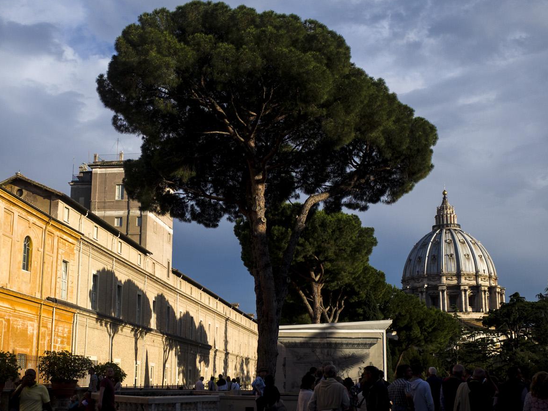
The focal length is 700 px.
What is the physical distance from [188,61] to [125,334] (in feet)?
73.7

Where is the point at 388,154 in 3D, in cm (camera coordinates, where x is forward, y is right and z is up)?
(2472, 392, 175)

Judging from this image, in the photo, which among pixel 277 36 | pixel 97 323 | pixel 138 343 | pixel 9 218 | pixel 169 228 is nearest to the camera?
pixel 277 36

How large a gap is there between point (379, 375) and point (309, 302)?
110 feet

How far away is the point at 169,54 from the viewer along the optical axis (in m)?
21.2

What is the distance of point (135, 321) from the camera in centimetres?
4134

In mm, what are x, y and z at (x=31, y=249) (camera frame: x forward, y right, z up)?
(29541, -10410, -1869)

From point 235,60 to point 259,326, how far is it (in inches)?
328

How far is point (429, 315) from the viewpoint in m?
64.3

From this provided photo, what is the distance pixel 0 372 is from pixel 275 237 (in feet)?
58.8

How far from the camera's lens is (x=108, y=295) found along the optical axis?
1462 inches

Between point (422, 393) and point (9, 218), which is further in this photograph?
point (9, 218)

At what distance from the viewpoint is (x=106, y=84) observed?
76.5 ft

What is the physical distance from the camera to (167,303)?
4875cm

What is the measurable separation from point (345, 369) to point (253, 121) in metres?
10.1

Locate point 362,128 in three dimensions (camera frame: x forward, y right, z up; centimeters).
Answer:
(2385, 291, 254)

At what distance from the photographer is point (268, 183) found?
26.9m

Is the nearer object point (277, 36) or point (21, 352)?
point (277, 36)

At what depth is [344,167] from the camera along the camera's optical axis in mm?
25751

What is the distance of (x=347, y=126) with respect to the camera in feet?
73.2

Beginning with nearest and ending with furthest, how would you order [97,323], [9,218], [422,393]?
[422,393] → [9,218] → [97,323]

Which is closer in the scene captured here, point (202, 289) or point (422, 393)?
point (422, 393)

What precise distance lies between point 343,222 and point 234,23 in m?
20.3
